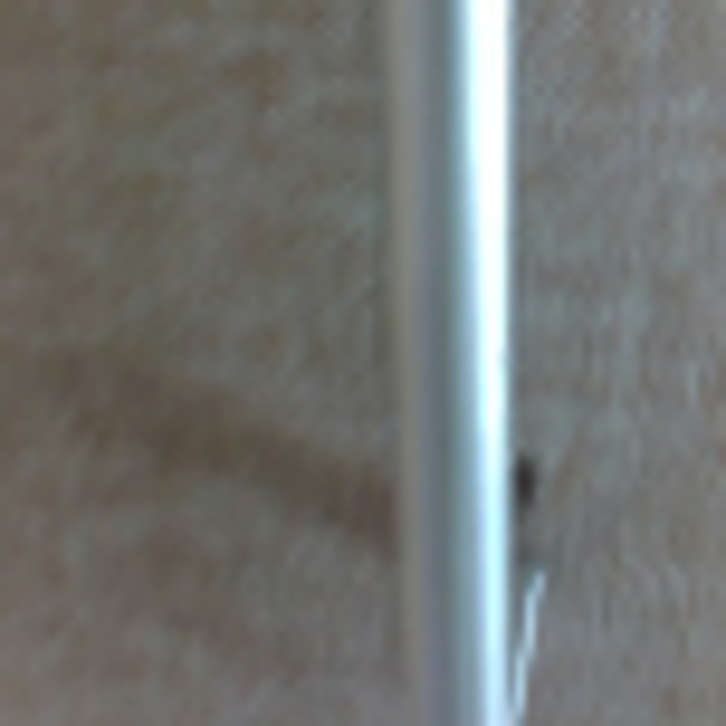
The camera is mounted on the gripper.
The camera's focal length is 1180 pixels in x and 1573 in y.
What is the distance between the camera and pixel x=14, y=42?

0.137m

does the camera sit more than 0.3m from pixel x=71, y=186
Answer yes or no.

No

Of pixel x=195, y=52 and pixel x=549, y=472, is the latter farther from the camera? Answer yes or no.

Yes

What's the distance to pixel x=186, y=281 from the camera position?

0.149m

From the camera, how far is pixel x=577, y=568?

0.161m

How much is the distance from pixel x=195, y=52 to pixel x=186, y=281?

0.025m

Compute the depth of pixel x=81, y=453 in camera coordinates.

0.166m

